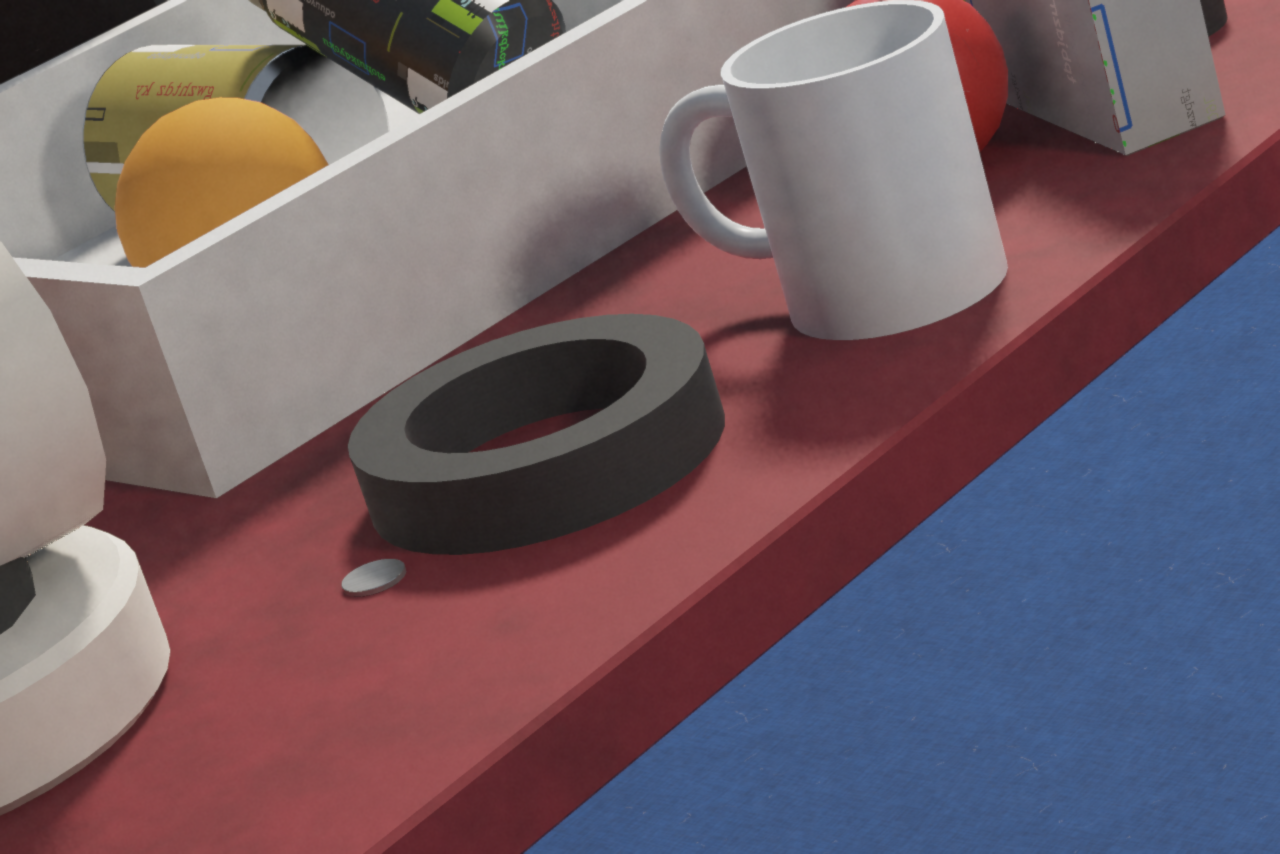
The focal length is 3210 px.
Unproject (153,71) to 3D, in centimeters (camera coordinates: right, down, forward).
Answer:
(-19.0, -13.9, 125.4)

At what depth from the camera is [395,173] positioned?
41.97 inches

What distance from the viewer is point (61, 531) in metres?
0.891

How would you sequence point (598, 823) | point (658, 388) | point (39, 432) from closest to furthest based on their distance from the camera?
point (39, 432), point (658, 388), point (598, 823)

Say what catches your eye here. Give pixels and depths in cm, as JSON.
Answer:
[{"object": "mug", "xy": [851, 170], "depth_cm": 97.0}, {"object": "coin", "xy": [373, 577], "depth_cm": 92.7}]

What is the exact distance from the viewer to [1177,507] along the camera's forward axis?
8.356ft

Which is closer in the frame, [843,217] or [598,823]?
[843,217]

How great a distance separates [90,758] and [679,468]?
0.189m

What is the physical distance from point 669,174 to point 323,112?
230 millimetres

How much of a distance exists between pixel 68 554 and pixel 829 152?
0.840ft

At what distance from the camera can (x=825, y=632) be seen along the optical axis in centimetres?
252.1

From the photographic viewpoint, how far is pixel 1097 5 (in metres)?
1.057

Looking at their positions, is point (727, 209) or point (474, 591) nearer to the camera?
point (474, 591)

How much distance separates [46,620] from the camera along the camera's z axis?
878 mm

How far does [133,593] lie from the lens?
891mm

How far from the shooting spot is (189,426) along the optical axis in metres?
1.017

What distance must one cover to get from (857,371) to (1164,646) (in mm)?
1423

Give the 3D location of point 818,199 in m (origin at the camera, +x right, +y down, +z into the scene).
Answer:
(0.054, -0.069, 0.977)
